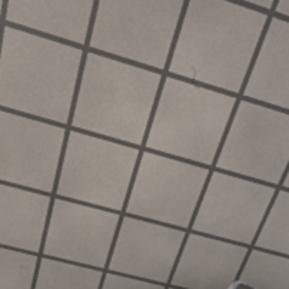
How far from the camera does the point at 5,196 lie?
12.8 cm

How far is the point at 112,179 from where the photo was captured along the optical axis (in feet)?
0.418

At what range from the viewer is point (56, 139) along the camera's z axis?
123 mm

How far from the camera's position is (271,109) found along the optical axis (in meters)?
0.122

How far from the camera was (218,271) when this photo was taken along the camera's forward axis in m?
0.138

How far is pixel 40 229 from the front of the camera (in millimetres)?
132

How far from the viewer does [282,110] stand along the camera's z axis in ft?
0.401

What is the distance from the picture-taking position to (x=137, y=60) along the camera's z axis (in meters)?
0.118

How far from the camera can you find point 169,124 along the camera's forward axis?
123 mm
